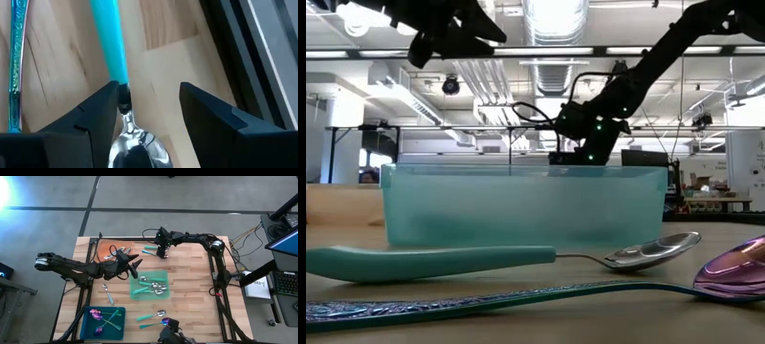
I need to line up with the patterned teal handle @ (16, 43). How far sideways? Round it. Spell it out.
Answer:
left: seven centimetres
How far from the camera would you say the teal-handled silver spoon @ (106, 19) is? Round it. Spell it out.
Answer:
eleven centimetres
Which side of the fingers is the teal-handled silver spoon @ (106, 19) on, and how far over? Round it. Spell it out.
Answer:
left: three centimetres
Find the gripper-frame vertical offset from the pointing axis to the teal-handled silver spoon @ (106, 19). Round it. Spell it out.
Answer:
up: four centimetres
